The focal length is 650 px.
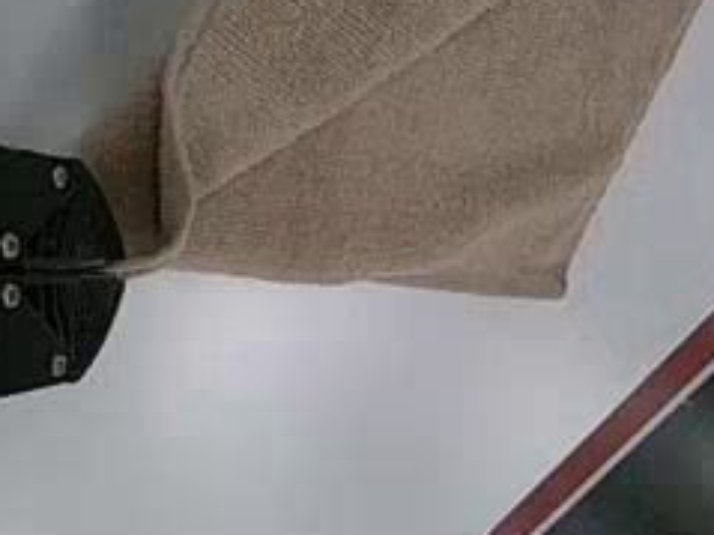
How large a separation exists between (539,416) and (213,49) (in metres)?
0.356

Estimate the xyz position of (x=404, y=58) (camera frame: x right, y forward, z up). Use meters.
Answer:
(0.017, 0.230, 0.074)

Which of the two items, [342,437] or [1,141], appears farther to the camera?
[342,437]

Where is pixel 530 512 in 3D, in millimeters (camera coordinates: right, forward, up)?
(742, 2798, -1053)

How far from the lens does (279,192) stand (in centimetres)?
25.1

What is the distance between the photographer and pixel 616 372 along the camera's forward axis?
47.8cm

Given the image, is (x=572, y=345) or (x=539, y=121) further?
(x=572, y=345)

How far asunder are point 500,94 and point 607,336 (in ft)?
0.752

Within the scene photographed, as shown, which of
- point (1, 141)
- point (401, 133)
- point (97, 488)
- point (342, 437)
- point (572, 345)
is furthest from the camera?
point (572, 345)

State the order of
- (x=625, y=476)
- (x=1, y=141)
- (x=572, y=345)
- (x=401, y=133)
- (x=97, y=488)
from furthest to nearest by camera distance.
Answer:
(x=625, y=476), (x=572, y=345), (x=97, y=488), (x=401, y=133), (x=1, y=141)

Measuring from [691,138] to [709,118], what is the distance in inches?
0.54

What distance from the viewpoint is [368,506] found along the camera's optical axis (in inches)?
16.88

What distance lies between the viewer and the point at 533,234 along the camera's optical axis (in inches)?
12.85

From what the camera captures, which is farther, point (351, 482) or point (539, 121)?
point (351, 482)

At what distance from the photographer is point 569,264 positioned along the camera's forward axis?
356mm

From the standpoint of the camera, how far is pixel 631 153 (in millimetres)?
341

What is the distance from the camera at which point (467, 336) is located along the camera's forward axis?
0.368 meters

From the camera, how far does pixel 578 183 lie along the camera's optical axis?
0.314 meters

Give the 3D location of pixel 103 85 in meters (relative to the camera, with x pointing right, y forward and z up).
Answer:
(-0.081, 0.205, 0.058)

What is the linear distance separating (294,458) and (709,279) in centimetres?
31.4

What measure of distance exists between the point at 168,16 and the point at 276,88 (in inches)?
1.58

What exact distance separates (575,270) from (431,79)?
6.77 inches

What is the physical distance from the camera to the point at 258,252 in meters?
0.254
